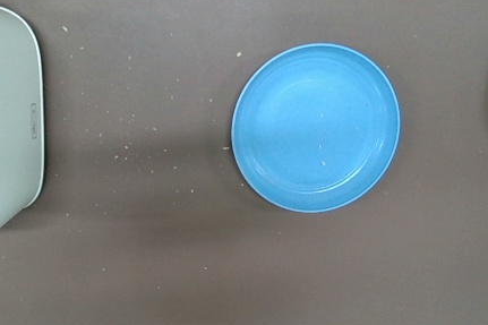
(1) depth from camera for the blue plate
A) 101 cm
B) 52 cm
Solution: B) 52 cm
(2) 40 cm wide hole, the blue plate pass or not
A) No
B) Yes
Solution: B) Yes
